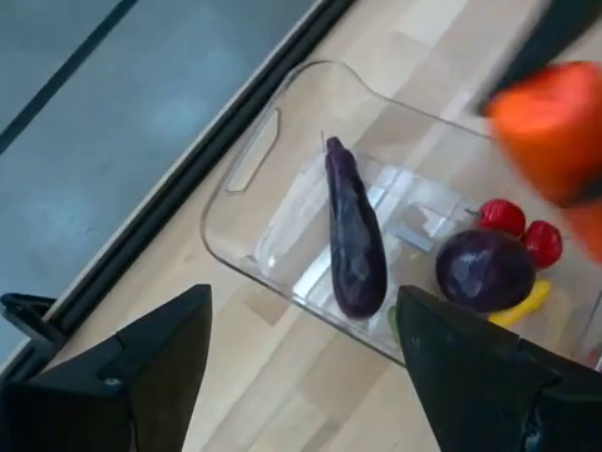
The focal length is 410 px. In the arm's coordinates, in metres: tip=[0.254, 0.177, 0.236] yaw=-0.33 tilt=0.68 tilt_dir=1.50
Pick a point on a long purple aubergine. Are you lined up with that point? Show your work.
Long purple aubergine: at (354, 239)
Where the gripper would land, going straight down: (344, 339)
Gap right in the image ~ 0.013 m
Gap up in the image ~ 0.075 m
Image right, in the arm's axes = (cos(yaw), sin(yaw)) = (cos(-0.33), sin(-0.33)) = (0.946, -0.324)
Image up, in the arm's axes = (-sin(yaw), cos(yaw)) = (0.324, 0.946)
Move = gap right * image right + gap up * image up = 0.013 * (0.946, -0.324) + 0.075 * (0.324, 0.946) = (0.037, 0.067) m
New position = tip + move = (0.254, 0.177) + (0.037, 0.067) = (0.291, 0.244) m
Length of the move = sqrt(0.037**2 + 0.067**2) = 0.077 m
Lined up (within 0.02 m)? 0.077 >= 0.02, so no
